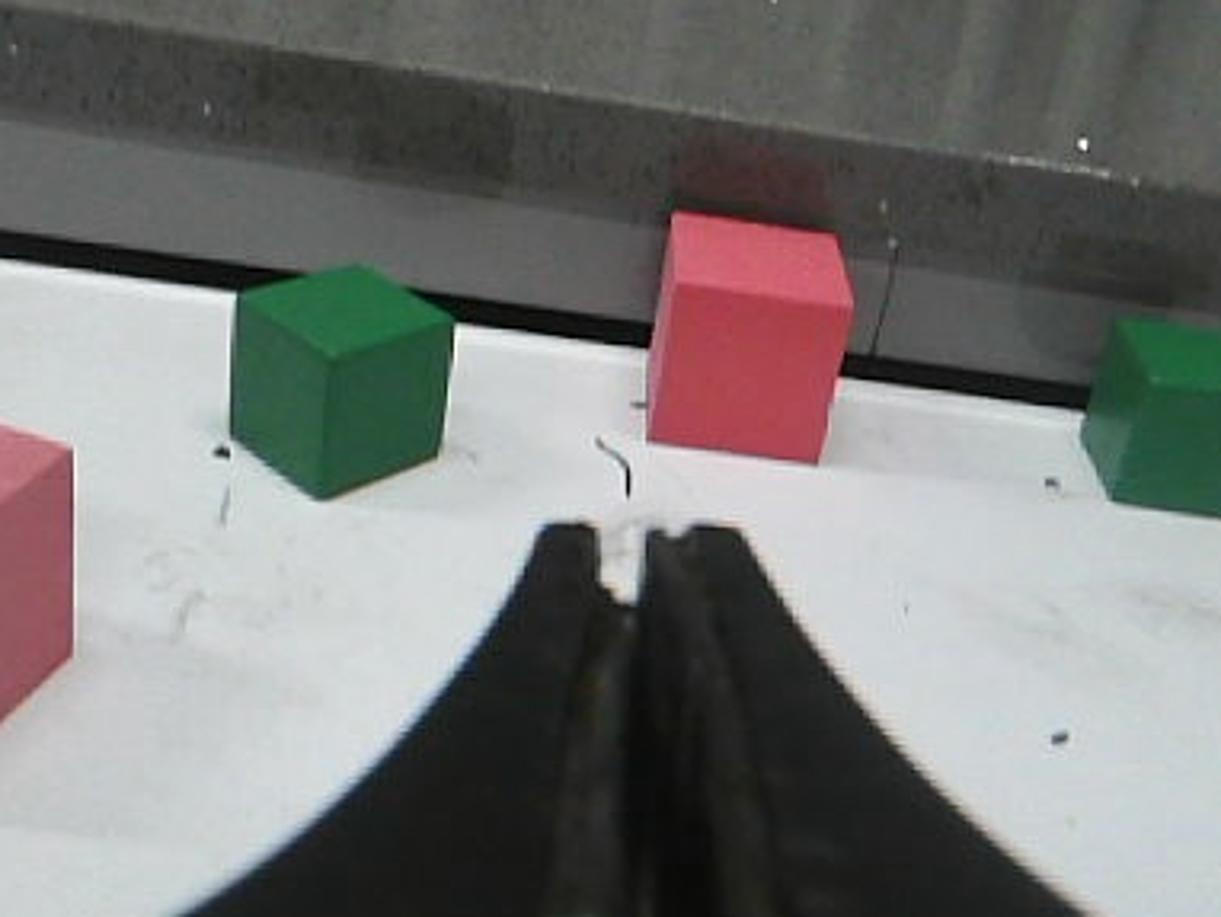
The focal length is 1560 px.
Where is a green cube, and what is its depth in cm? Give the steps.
Location: (340, 359)
Endpoints: (342, 269), (342, 490)
Apparent size = 490 - 269 = 221 px
Real size ~ 6.9 cm
Distance from the camera = focal length * real size / apparent size = 1560 * 6.9 / 221 = 48.7 cm
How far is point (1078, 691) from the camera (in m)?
0.437
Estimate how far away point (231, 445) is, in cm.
48.2
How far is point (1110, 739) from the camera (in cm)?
41.9
